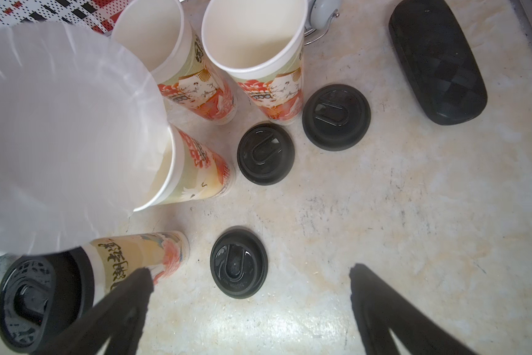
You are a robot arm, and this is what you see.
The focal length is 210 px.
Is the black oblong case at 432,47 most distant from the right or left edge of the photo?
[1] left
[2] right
[1] left
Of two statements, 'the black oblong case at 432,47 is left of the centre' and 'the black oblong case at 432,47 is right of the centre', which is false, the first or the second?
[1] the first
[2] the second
[1] the first
